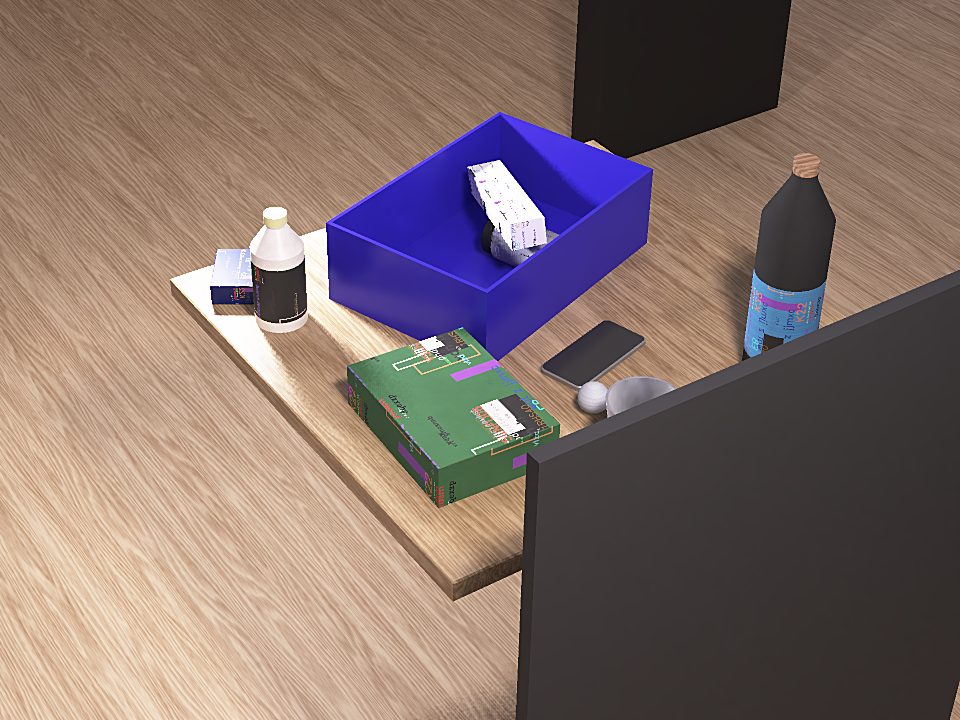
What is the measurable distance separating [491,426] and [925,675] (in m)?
0.730

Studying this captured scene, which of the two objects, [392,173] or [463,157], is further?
[392,173]

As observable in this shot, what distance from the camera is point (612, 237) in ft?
7.712

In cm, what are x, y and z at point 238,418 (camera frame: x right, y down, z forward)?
(-45.2, 11.0, 326.0)

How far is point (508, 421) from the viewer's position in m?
2.022

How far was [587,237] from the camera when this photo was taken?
7.514 feet

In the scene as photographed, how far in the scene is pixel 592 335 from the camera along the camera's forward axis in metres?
2.251

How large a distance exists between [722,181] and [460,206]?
161.0 centimetres

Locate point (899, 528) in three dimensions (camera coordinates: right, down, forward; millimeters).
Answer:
(497, 200, 2061)

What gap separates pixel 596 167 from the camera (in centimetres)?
242.8

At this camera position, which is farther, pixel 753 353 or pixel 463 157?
pixel 463 157

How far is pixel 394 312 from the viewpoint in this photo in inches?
88.68

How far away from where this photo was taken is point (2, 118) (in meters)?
4.167

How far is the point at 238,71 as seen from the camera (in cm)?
438.1

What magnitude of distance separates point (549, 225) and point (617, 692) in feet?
2.635

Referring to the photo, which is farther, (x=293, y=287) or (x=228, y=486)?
(x=228, y=486)

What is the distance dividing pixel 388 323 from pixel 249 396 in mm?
1098
